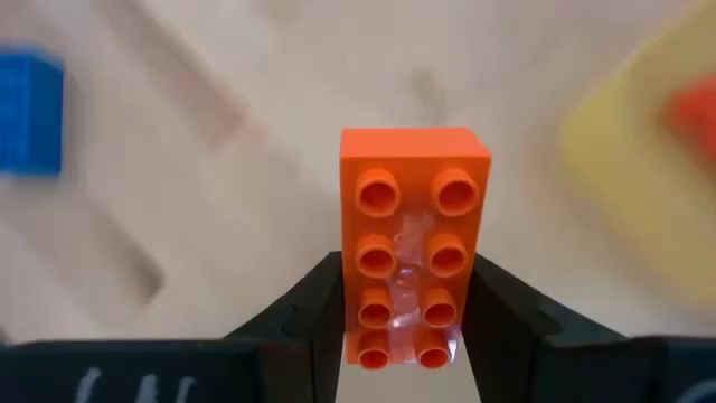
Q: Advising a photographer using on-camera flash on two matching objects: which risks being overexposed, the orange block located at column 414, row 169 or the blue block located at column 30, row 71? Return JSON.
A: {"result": "the orange block"}
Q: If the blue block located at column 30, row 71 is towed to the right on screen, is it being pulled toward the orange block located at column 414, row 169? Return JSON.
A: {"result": "yes"}
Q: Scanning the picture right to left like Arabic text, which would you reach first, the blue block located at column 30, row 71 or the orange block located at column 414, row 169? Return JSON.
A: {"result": "the orange block"}
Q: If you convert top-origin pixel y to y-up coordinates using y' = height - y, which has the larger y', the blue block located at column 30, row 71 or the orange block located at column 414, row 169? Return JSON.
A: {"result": "the blue block"}
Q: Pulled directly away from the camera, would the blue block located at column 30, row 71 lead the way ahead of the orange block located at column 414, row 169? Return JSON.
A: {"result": "yes"}
